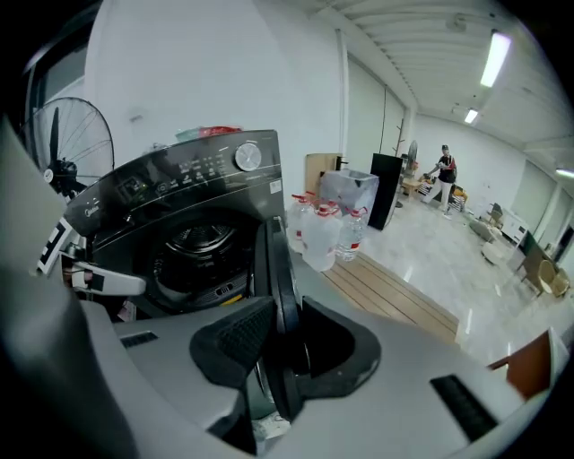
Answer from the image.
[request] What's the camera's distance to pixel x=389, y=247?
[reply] 1.437 m, roughly.
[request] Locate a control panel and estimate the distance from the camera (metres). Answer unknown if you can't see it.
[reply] x=193, y=166, 0.230 m
